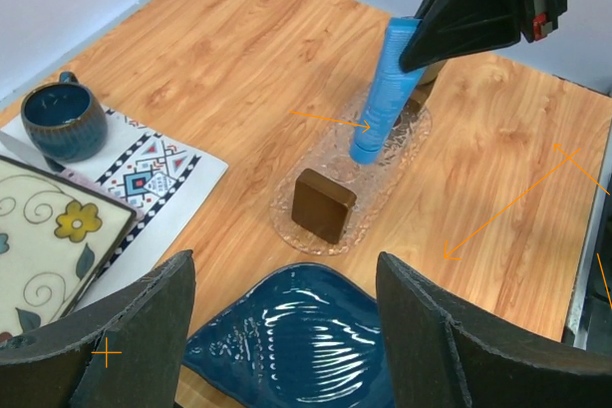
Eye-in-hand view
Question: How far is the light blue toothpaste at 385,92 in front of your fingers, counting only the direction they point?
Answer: Around 20.8 cm

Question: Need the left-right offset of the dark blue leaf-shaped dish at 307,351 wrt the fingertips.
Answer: Right: 1.8 cm

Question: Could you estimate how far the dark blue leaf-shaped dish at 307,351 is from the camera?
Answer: Around 39.0 cm

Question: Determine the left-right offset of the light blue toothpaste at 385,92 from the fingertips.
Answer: Right: 7.7 cm

